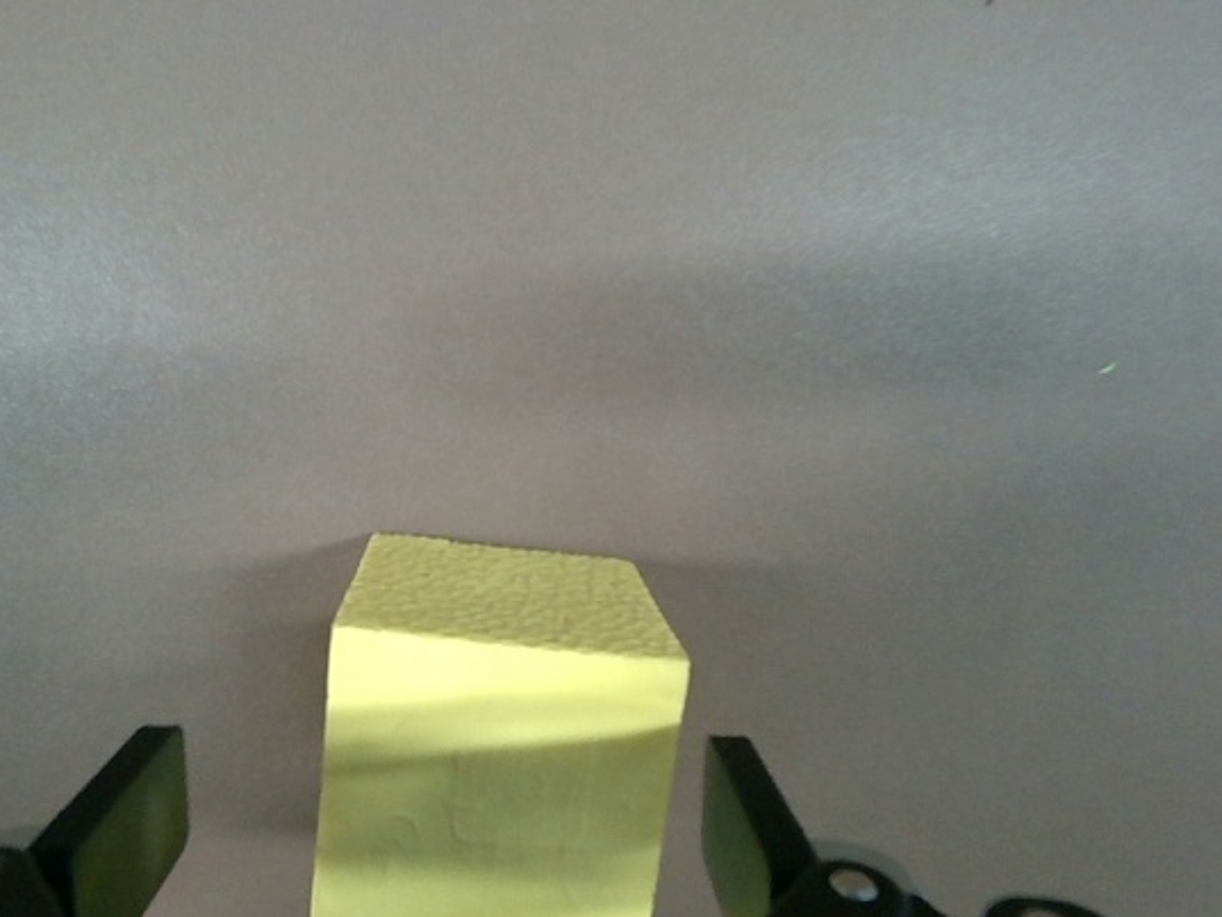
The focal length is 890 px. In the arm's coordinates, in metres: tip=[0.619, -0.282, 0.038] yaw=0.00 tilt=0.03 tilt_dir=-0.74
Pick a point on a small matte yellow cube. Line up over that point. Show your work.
Small matte yellow cube: at (506, 686)
Spot straight below the gripper: (445, 780)
Offset right in the picture: about 0.011 m
Offset up in the picture: about 0.025 m
Picture right, in the arm's axes = (cos(yaw), sin(yaw)) = (cos(0.00), sin(0.00)) = (1.000, 0.000)
Picture up, in the arm's axes = (-sin(yaw), cos(yaw)) = (0.000, 1.000)
Move = offset right * picture right + offset up * picture up = 0.011 * (1.000, 0.000) + 0.025 * (0.000, 1.000) = (0.011, 0.025) m
Target = tip + move = (0.619, -0.282) + (0.011, 0.025) = (0.630, -0.257) m
Length of the move = sqrt(0.011^2 + 0.025^2) = 0.027 m
Lined up before moving (within 0.02 m)? 0.027 >= 0.02, so no
